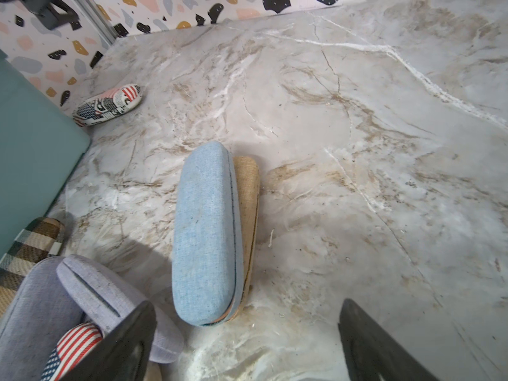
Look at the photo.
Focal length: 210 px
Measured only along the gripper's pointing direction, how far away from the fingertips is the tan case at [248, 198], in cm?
Estimated 12.9 cm.
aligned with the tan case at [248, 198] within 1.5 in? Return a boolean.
true
